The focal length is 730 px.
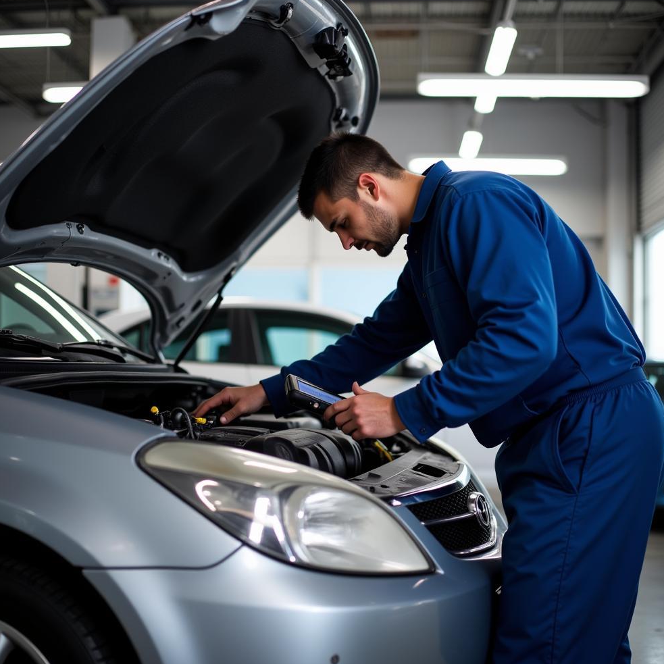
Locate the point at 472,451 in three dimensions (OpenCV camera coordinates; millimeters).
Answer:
(878, 747, 4589)

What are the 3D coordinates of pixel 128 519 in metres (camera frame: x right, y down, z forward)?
(-0.32, 0.30, 1.16)

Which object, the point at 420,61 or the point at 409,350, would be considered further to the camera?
the point at 420,61

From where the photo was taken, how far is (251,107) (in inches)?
82.0

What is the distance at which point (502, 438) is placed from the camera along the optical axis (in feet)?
5.27

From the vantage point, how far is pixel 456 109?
11625mm

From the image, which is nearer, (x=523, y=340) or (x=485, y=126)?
(x=523, y=340)

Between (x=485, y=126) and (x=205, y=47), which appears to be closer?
(x=205, y=47)

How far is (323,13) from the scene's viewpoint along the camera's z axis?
1861 millimetres

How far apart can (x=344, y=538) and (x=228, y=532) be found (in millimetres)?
208

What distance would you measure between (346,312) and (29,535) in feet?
12.3

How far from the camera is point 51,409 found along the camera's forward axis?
51.0 inches

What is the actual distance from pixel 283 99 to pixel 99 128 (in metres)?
0.59

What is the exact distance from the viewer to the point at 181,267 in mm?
2674

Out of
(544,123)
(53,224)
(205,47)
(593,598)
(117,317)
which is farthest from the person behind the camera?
(544,123)

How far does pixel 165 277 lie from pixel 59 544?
1546 millimetres

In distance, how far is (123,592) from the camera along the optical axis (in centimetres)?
113

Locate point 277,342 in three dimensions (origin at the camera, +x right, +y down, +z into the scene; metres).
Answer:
(-0.36, 0.07, 4.88)

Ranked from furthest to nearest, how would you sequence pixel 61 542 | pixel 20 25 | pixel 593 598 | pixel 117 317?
1. pixel 20 25
2. pixel 117 317
3. pixel 593 598
4. pixel 61 542

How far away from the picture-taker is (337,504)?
4.15 feet

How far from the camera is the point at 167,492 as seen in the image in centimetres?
118

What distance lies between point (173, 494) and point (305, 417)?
179cm

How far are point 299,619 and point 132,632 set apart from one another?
260mm
